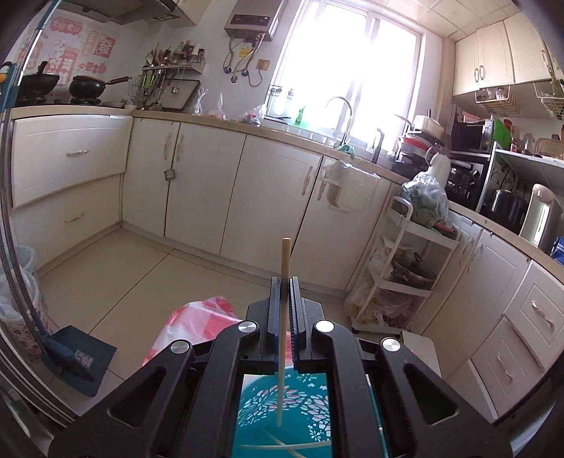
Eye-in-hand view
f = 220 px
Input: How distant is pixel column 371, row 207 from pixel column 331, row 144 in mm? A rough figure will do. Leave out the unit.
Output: 687
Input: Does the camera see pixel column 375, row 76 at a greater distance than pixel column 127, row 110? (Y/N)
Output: Y
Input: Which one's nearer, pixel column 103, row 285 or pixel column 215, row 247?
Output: pixel column 103, row 285
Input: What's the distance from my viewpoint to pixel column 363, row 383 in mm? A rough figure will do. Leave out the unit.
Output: 50
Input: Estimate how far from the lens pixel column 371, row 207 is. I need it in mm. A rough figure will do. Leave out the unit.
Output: 1009
